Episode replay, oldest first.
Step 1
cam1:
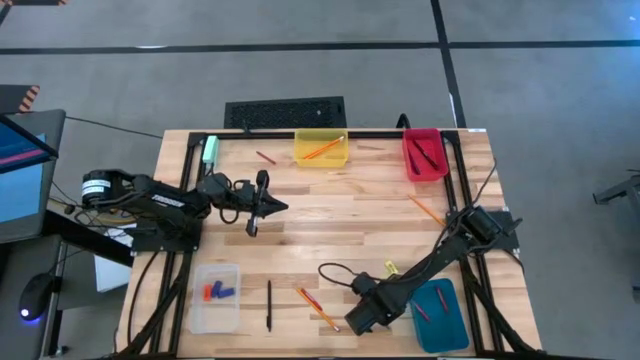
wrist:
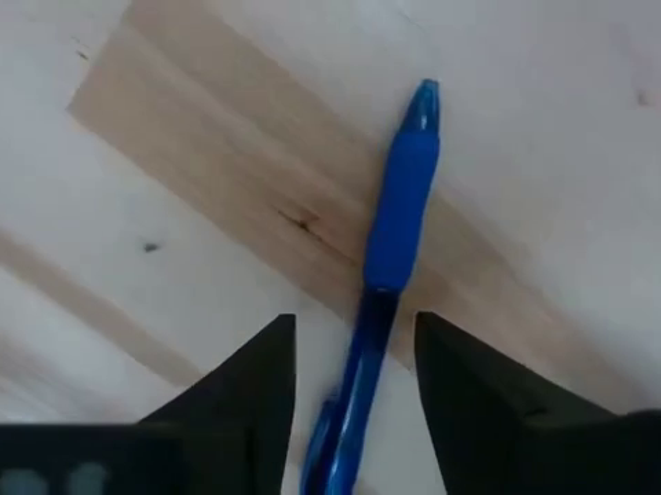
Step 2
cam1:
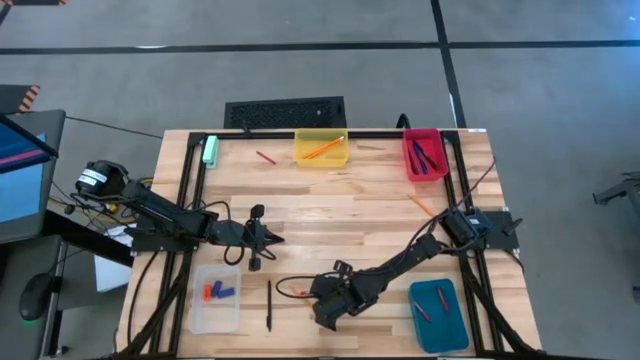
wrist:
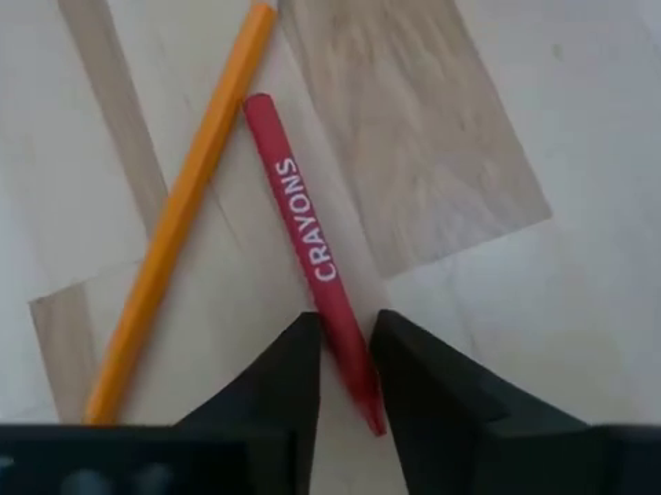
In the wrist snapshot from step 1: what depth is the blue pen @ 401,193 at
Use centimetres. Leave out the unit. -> 10.3
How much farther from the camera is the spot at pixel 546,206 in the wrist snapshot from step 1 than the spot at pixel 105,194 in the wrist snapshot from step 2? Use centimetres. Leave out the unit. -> 2.4
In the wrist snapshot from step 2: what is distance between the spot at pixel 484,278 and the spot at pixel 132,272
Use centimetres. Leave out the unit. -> 7.1
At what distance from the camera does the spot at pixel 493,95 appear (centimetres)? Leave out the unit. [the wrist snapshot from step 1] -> 10.2
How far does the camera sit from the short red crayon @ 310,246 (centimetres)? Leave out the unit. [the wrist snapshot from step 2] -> 8.8
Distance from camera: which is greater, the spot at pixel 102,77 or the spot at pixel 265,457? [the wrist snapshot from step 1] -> spot at pixel 102,77
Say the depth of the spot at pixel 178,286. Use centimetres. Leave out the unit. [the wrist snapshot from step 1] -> 11.1
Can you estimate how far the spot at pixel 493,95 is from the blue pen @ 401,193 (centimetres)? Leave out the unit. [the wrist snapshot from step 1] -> 3.0
